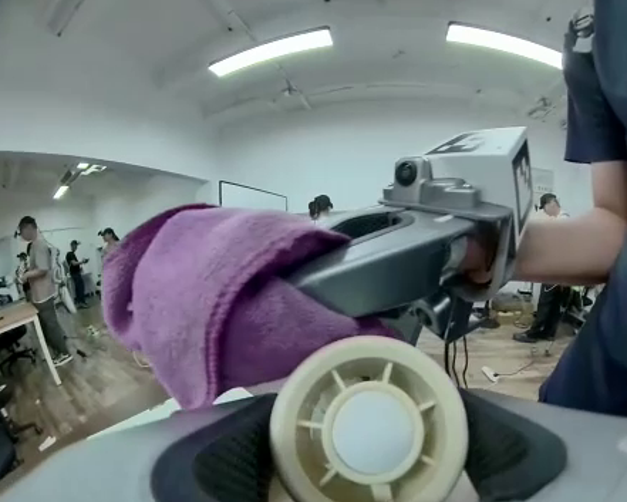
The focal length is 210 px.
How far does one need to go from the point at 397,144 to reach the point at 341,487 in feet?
10.807

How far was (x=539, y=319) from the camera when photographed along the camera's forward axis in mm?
1560

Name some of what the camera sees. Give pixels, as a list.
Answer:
- cloth [206, 292]

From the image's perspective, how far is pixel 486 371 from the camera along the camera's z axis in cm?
128.3

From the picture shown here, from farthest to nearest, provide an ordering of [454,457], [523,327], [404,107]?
[404,107] > [523,327] > [454,457]

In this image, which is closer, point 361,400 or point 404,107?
point 361,400

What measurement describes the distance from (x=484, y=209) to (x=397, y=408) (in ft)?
0.359

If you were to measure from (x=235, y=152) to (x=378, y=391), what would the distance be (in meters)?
4.049

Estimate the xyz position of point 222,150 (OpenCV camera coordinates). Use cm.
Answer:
(-156.3, -171.6, 358.1)

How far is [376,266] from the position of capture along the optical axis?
0.256 feet

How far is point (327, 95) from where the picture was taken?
280.6 centimetres

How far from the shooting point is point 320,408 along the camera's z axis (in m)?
0.079

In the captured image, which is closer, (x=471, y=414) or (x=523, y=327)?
(x=471, y=414)

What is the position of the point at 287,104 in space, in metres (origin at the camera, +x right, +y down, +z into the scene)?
(-0.445, -2.161, 3.021)

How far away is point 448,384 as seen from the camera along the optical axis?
0.230 ft

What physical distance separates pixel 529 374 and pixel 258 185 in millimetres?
4150

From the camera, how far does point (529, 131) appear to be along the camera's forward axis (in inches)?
79.36

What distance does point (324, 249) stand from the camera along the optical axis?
0.090 m
